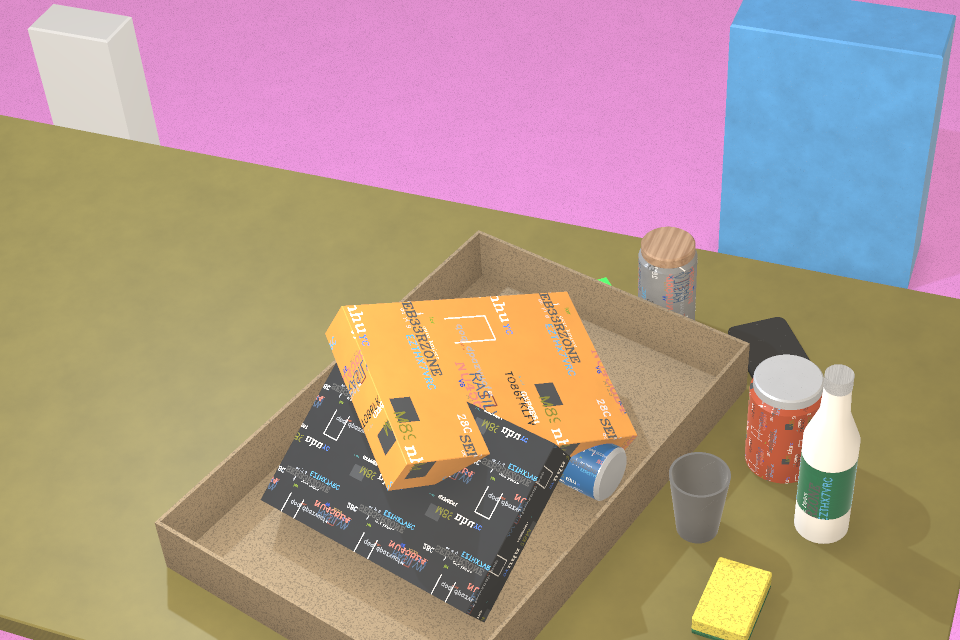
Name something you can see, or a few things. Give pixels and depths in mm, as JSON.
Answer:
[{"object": "box", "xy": [479, 365], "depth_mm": 1865}, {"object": "jar", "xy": [781, 415], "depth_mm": 1839}]

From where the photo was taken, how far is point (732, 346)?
200.0 centimetres

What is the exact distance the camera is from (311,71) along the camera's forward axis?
162.31 inches

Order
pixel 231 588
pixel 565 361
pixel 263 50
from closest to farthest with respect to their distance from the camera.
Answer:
pixel 231 588, pixel 565 361, pixel 263 50

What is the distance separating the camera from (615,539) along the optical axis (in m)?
1.861

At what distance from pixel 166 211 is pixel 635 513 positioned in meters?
0.866

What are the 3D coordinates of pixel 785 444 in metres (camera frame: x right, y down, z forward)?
(0.341, 0.139, 1.867)

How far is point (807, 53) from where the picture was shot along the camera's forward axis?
312.7cm

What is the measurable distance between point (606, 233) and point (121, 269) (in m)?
0.661

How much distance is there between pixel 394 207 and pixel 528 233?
0.199m

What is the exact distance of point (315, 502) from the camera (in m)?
1.849

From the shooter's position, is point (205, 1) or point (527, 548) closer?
point (527, 548)

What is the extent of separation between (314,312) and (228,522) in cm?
36.8

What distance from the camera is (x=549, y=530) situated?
1.881 metres

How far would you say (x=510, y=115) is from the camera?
3.937m

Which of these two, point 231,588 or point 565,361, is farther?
point 565,361

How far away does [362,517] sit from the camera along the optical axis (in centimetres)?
182.2

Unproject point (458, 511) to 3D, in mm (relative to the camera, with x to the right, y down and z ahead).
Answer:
(-23, 204, 1783)
